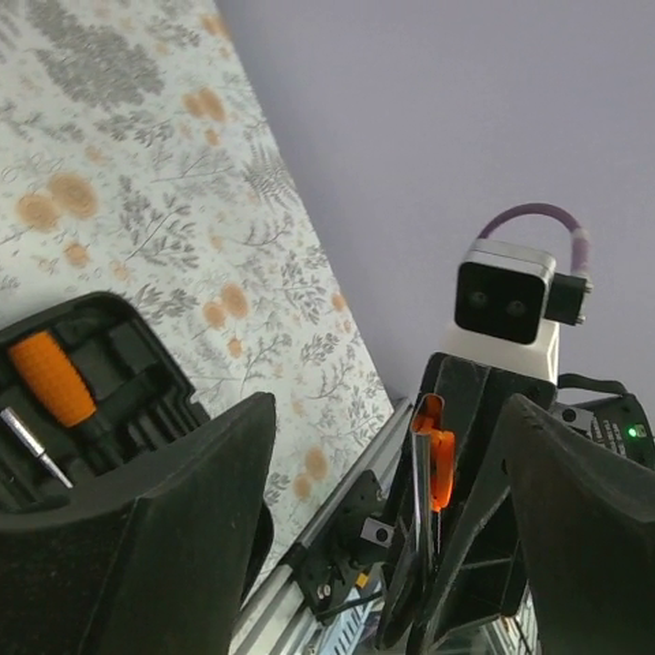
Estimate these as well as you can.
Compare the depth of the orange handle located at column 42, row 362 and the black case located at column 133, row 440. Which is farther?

The black case

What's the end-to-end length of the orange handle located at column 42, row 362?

Approximately 6.1 centimetres

